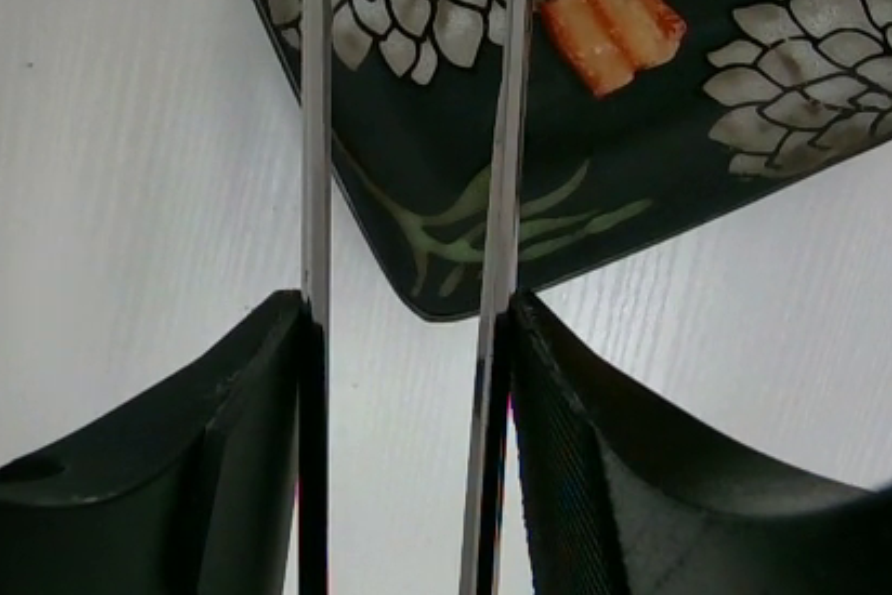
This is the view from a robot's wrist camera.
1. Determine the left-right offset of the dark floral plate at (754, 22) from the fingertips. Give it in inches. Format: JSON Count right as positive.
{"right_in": 4.3}
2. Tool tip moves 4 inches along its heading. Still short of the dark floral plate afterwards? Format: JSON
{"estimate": true}
